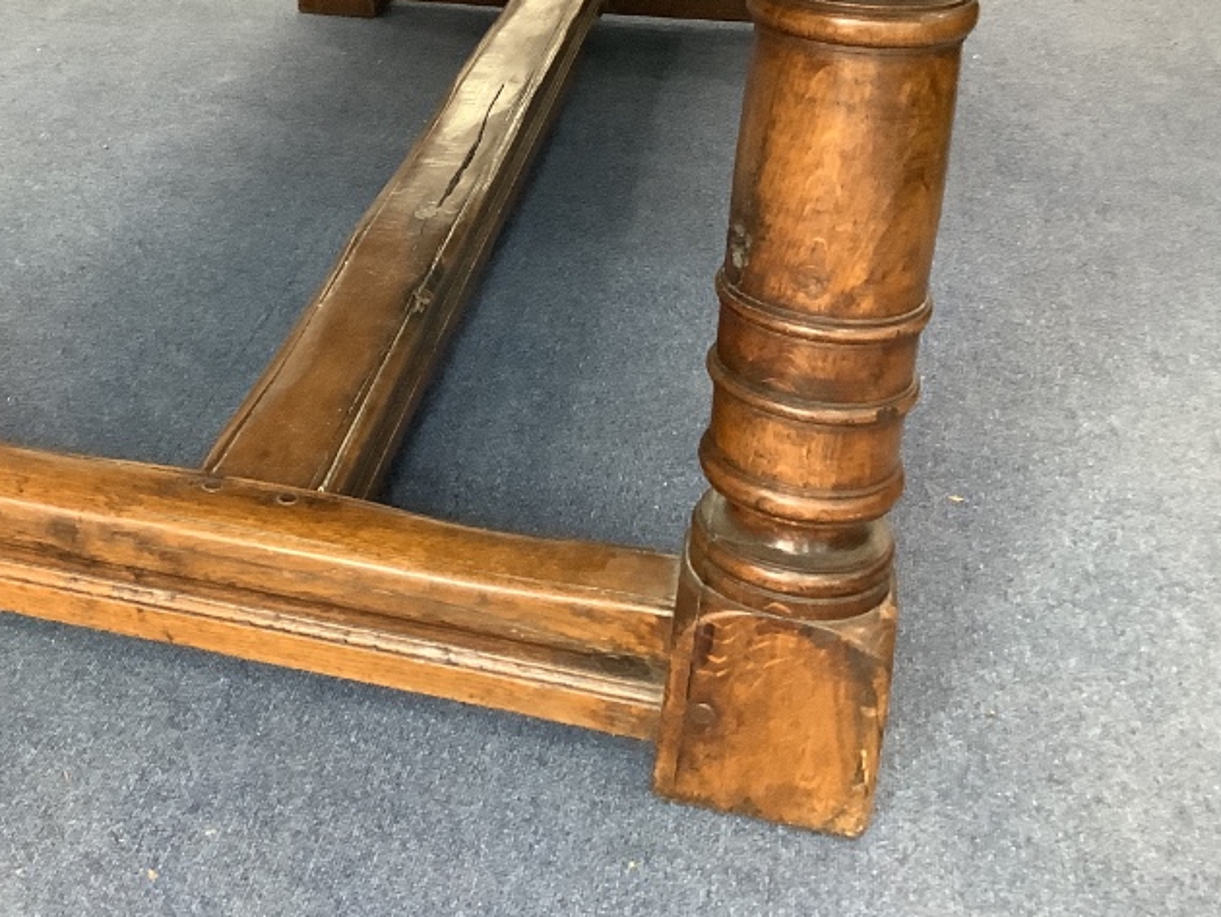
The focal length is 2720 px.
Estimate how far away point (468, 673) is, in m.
1.868
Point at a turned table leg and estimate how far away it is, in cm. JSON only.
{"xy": [840, 210], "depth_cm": 172.6}
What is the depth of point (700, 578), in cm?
182.4
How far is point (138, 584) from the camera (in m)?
1.931
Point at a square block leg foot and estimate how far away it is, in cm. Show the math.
Position in the image: (774, 710)
Endpoints: (673, 644), (875, 778)
Apparent size = sqrt((875 - 673)^2 + (778 - 644)^2) = 242 px
Physical size ≈ 16.2 cm
Depth = focal length * physical size / apparent size = 2720 * 16.2 / 242 = 182.1 cm
